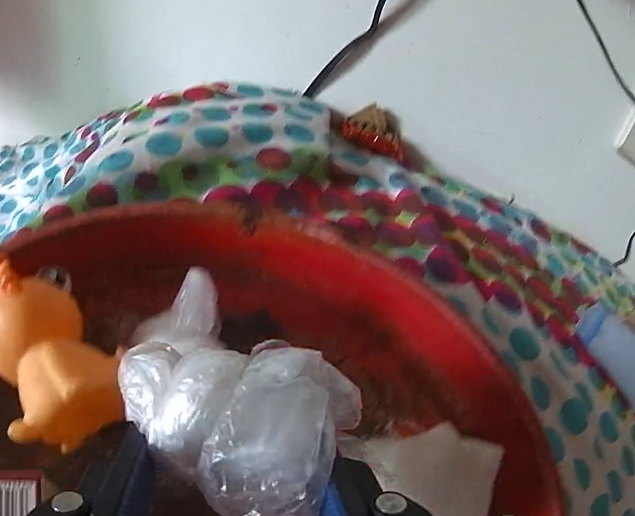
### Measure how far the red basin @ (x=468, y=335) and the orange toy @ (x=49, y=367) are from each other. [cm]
18.9 cm

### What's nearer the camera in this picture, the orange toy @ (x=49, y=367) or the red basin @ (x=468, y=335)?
the orange toy

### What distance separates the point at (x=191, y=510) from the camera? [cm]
13.9 cm

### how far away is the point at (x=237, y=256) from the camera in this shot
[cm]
22.1 cm

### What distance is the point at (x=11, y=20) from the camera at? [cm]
35.3 cm

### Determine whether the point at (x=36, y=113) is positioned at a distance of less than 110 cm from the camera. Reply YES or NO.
YES

